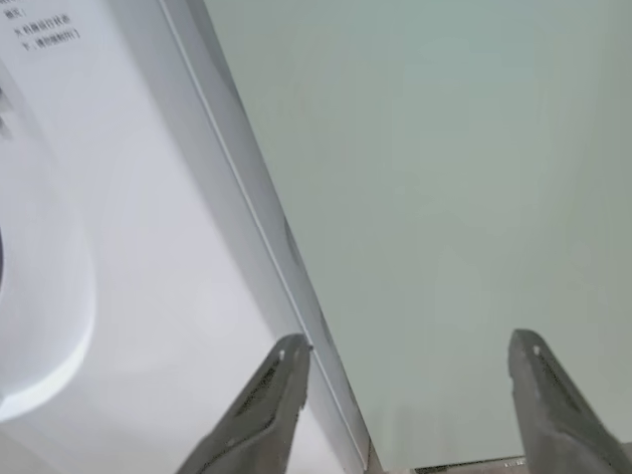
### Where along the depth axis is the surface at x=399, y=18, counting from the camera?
Around 22.2 centimeters.

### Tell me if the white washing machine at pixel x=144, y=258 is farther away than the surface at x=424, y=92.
yes

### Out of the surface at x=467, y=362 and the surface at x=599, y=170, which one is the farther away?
The surface at x=467, y=362 is the more distant one.

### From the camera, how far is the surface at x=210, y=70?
Approximately 25.5 centimeters.

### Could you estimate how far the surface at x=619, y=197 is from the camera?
The surface at x=619, y=197 sits about 25.7 centimeters away.

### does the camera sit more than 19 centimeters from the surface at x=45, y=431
yes

